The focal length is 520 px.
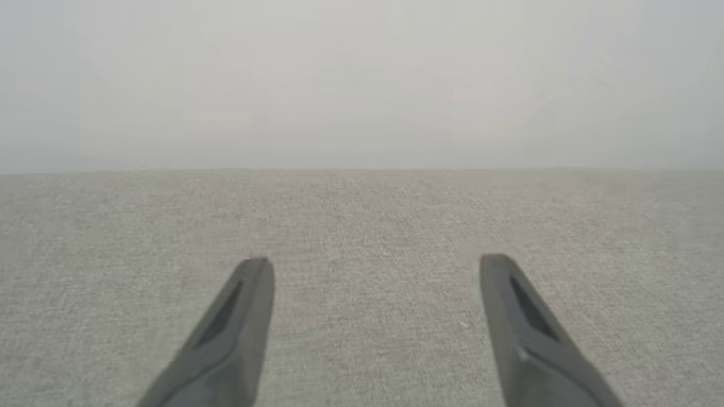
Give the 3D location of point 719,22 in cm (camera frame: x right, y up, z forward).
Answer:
(40.5, 20.5, 56.2)

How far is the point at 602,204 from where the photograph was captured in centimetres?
33.2

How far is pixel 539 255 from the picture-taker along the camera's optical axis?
0.28 m

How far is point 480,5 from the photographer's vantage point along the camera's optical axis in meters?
0.49

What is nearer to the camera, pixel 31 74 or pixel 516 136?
pixel 31 74

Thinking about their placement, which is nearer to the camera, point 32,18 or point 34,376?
point 34,376

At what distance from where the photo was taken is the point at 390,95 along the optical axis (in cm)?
52.9

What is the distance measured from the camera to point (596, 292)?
26.0 cm

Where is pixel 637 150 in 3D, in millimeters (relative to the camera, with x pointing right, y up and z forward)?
(348, 67, 645)

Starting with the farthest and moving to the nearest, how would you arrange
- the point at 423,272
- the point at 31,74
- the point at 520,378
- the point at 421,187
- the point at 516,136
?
the point at 516,136
the point at 31,74
the point at 421,187
the point at 423,272
the point at 520,378

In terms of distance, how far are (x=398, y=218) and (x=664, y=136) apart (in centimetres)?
50.0

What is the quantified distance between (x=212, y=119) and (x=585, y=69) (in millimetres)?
400

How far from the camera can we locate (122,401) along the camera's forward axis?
0.20 m

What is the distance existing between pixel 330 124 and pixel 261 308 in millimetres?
450

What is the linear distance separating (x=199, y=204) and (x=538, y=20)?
0.39m

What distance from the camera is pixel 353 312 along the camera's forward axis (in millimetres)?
243

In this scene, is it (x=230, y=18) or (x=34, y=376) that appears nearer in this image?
(x=34, y=376)

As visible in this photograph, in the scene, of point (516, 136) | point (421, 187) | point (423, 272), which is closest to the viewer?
point (423, 272)

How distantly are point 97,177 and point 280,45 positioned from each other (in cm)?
20.7

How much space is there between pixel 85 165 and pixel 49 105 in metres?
0.07

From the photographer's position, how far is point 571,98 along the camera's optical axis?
57.8cm

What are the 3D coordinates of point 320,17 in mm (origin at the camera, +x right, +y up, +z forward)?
(-39, 169, 471)

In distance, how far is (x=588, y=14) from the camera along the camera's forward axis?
0.52 m
